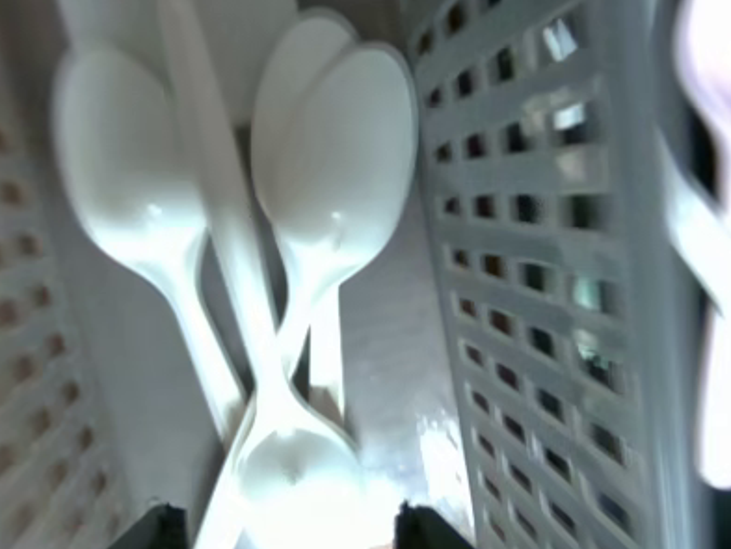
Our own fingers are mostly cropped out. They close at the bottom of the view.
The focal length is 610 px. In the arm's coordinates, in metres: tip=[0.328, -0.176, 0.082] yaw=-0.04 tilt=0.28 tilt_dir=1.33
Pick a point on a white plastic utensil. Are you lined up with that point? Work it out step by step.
White plastic utensil: pixel (125, 175)
Spot straight below the gripper: (265, 389)
Error right in the image ≈ -0.039 m
Error up in the image ≈ 0.060 m
Image right, in the arm's axes = (cos(yaw), sin(yaw)) = (cos(-0.04), sin(-0.04)) = (0.999, -0.040)
Image up, in the arm's axes = (-sin(yaw), cos(yaw)) = (0.040, 0.999)
Move = error right * image right + error up * image up = -0.039 * (0.999, -0.040) + 0.060 * (0.040, 0.999) = (-0.037, 0.061) m
New position = tip + move = (0.328, -0.176) + (-0.037, 0.061) = (0.291, -0.115) m
Length of the move = sqrt((-0.037)^2 + 0.061^2) = 0.071 m
Lined up (within 0.02 m)? 0.071 >= 0.02, so no
